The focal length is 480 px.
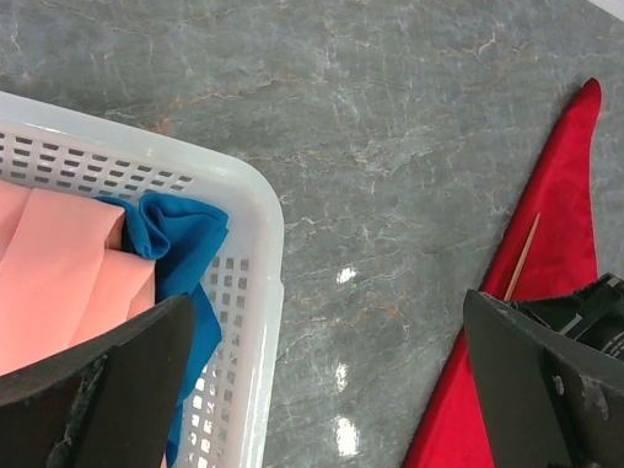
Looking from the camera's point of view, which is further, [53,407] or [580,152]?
[580,152]

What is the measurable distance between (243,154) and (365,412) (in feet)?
0.813

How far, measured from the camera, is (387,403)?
0.439 meters

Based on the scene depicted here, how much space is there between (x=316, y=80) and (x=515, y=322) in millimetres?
334

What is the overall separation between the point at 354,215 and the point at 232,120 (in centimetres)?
13.2

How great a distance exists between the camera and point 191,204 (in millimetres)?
273

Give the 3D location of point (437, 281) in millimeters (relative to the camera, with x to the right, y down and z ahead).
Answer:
(126, 48, 477)

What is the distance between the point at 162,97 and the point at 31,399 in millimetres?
298

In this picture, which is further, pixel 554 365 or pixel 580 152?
pixel 580 152

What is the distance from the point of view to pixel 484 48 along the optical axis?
1.711 feet

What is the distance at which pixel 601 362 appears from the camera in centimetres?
8.6

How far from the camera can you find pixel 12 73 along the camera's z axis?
292mm

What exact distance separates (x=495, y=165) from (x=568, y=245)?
16.9 centimetres

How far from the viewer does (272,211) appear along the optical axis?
0.863 ft

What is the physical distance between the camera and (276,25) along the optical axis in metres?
0.387

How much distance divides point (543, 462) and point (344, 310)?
1.074 feet

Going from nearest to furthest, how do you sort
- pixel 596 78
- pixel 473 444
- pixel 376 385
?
pixel 376 385 → pixel 473 444 → pixel 596 78

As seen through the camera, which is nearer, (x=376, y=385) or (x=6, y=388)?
(x=6, y=388)

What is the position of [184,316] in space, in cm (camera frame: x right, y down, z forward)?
(-3.7, 2.4, 14.1)

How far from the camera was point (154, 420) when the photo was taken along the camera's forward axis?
0.381ft

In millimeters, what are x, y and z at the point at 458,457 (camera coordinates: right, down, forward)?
(152, 232, 486)

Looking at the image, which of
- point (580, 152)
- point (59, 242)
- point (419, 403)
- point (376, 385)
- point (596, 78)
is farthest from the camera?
point (596, 78)

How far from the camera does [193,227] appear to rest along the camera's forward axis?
275 millimetres
